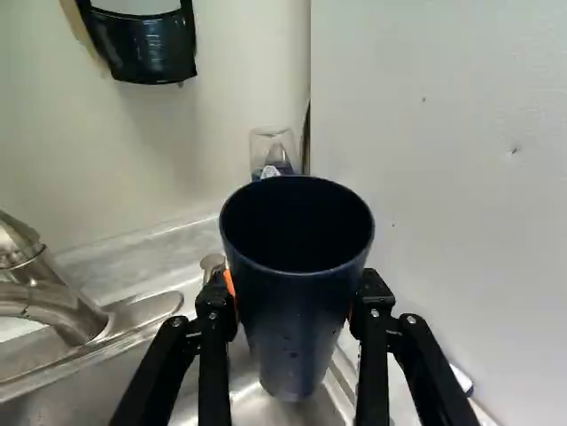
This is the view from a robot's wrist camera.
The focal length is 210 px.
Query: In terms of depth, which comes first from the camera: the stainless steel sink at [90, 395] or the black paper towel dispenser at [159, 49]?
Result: the black paper towel dispenser
